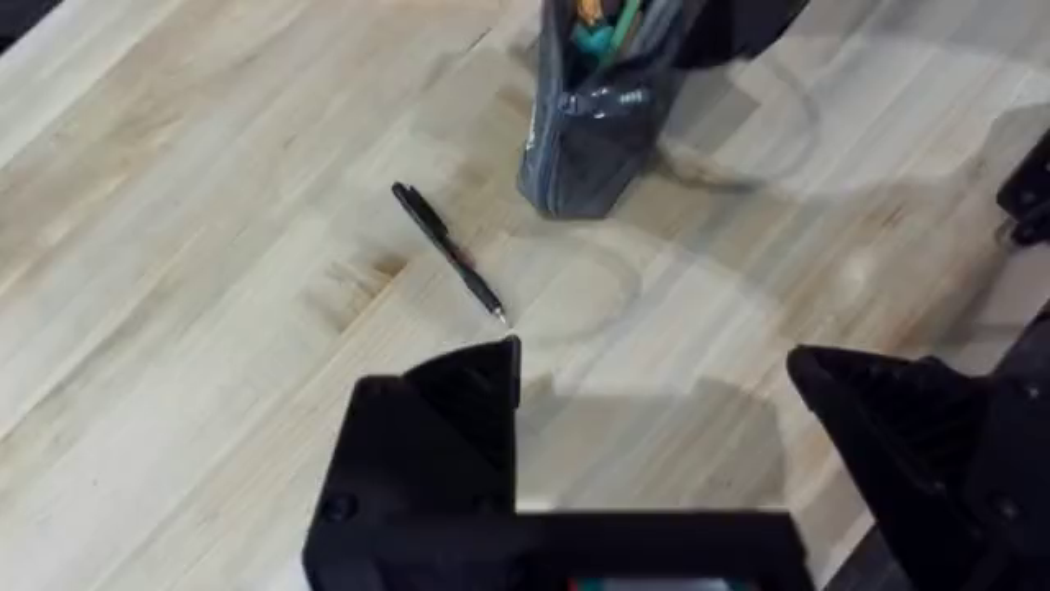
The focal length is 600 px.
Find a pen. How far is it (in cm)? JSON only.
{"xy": [447, 248], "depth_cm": 44.7}
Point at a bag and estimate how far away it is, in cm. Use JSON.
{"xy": [599, 122], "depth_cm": 38.2}
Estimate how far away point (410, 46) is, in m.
0.48
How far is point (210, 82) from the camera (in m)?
0.49
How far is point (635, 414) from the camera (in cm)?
41.8
